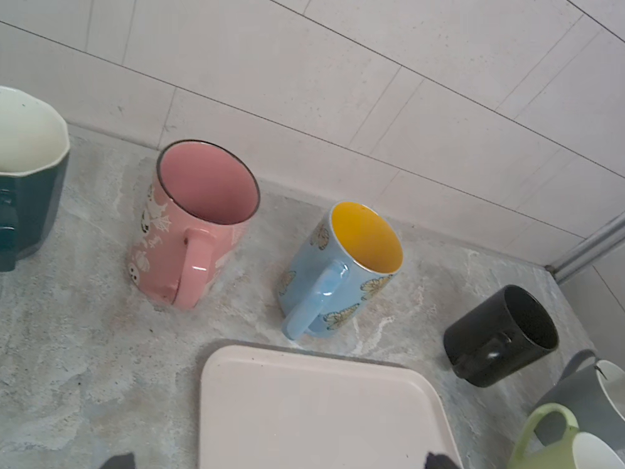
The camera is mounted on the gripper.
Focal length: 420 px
To shift the view from the blue mug at pixel (347, 260) toward the pink ghost mug at pixel (205, 198), should the camera pan right or left? Answer: Left
Starting at the blue mug at pixel (347, 260) in the picture, which direction, right or left, leads horizontally to the pink ghost mug at pixel (205, 198)? Answer: Left
